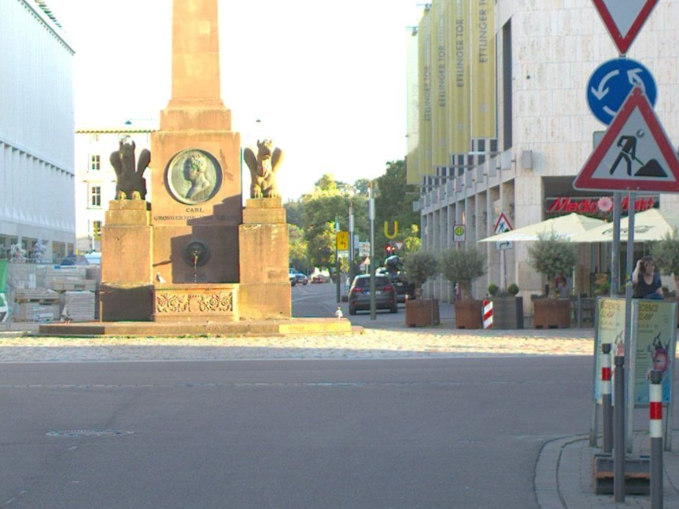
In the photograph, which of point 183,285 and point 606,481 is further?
point 183,285

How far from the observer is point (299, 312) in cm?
4485

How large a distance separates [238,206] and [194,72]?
276cm

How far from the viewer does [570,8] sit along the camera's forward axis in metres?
71.6

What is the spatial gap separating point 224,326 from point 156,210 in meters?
3.16

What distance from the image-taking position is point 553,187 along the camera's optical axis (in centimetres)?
7175

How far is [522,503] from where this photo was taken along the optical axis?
15687mm

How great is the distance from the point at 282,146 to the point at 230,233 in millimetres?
2012

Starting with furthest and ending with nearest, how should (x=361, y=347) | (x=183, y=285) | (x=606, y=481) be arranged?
(x=183, y=285) > (x=361, y=347) > (x=606, y=481)

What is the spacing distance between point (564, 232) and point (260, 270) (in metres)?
18.6

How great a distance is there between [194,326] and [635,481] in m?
27.9

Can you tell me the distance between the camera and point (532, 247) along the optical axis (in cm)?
7095

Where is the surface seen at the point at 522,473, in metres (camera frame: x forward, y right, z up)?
(17.71, 1.37, -1.63)

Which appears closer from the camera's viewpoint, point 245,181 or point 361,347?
point 361,347

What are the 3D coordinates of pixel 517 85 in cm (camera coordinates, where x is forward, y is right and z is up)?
(7737, 578, 548)

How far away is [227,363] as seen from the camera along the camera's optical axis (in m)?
34.8

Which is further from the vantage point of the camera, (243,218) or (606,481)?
(243,218)

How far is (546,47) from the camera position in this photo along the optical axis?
236ft

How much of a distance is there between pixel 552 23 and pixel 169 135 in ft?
94.0

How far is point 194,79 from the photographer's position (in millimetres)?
45862

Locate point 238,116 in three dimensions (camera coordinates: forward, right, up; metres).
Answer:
(45.67, -1.96, 2.65)

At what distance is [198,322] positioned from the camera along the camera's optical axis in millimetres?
43807

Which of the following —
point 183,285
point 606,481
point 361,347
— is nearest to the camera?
point 606,481
